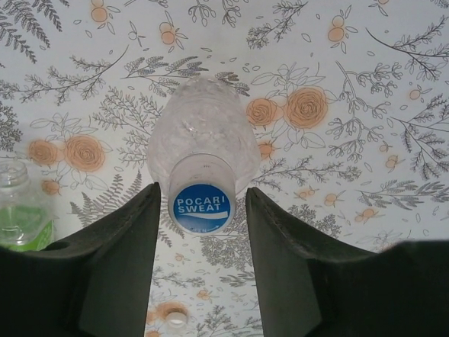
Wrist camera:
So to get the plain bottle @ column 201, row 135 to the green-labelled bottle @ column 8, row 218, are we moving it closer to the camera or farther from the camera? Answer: farther
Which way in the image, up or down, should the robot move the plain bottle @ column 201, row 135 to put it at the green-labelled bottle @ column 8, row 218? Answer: down
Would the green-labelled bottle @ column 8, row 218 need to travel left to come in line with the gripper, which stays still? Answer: no
